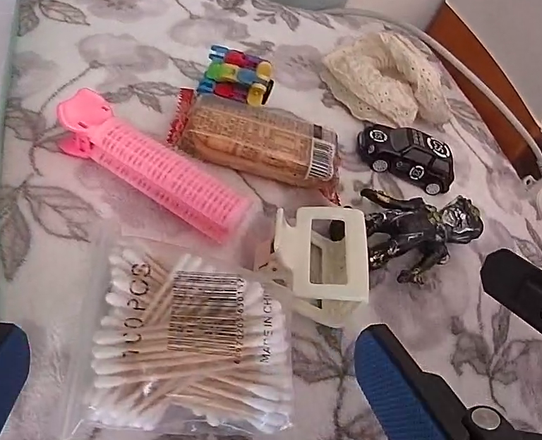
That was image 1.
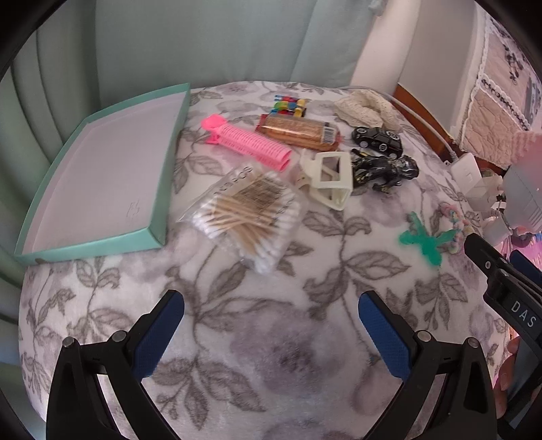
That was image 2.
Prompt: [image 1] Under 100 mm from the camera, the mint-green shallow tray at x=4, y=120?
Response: Nope.

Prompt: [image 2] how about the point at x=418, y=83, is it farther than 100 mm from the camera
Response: Yep.

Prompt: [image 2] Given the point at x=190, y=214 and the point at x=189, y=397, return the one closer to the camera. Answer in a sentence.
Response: The point at x=189, y=397 sits closer.

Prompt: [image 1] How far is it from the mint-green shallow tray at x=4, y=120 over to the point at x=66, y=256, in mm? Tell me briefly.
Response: Roughly 81 mm.

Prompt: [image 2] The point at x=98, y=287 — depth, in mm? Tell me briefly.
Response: 126 mm.

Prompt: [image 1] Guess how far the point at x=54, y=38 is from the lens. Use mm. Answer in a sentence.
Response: Its depth is about 256 mm.

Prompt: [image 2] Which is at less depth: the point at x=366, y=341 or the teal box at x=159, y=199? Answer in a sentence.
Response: The closer one is the point at x=366, y=341.

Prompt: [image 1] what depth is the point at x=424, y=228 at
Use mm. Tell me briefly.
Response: About 224 mm from the camera.

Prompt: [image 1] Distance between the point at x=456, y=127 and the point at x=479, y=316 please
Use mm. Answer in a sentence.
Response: It's about 181 mm.

